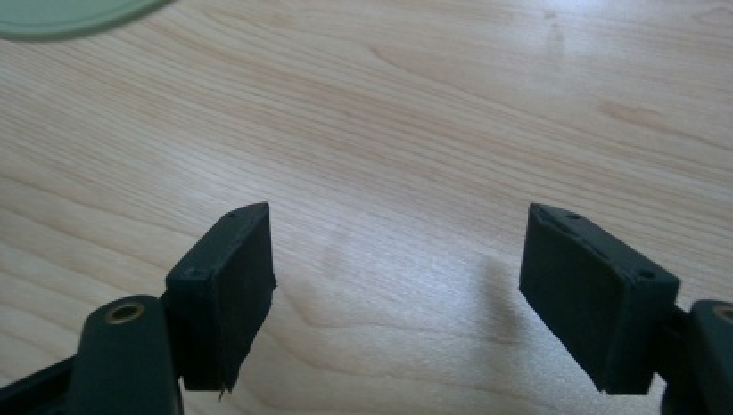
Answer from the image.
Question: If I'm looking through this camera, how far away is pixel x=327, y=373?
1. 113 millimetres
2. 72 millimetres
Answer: 1. 113 millimetres

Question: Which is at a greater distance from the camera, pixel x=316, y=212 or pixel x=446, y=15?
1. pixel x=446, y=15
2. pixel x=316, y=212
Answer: 1. pixel x=446, y=15

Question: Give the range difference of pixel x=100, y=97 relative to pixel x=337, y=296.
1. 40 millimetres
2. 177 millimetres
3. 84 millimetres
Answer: 1. 40 millimetres

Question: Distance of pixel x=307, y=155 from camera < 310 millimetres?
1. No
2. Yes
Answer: 2. Yes

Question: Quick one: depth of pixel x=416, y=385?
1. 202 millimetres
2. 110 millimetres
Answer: 2. 110 millimetres

